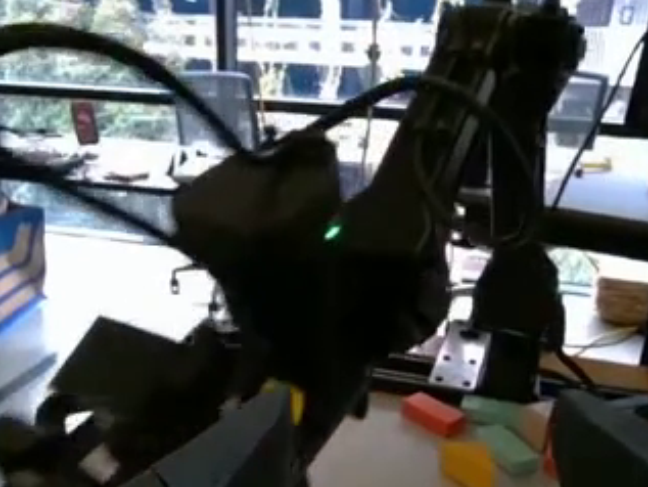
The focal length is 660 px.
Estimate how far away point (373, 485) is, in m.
0.578
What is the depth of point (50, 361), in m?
2.699
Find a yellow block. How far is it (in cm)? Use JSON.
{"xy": [465, 455], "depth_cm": 58.9}
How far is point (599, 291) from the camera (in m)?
2.897
